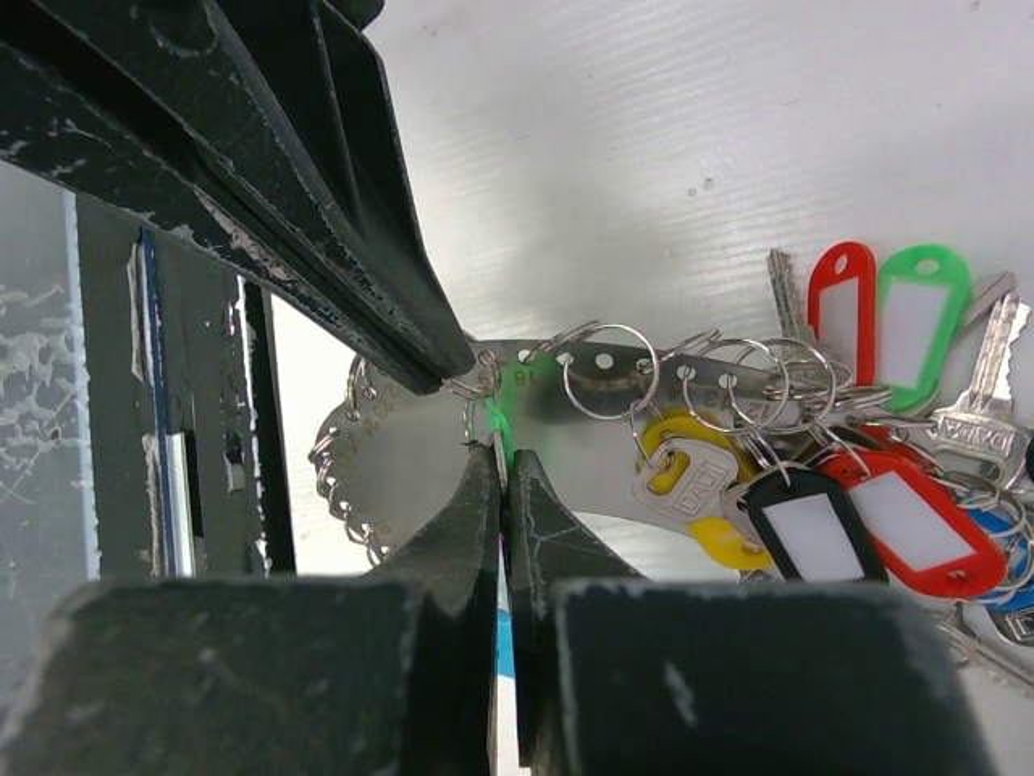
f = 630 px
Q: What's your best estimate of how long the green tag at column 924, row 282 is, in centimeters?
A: Measured end to end, the green tag at column 924, row 282 is approximately 4.3 cm.
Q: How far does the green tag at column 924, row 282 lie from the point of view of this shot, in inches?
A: From where the picture was taken, the green tag at column 924, row 282 is about 6.8 in away.
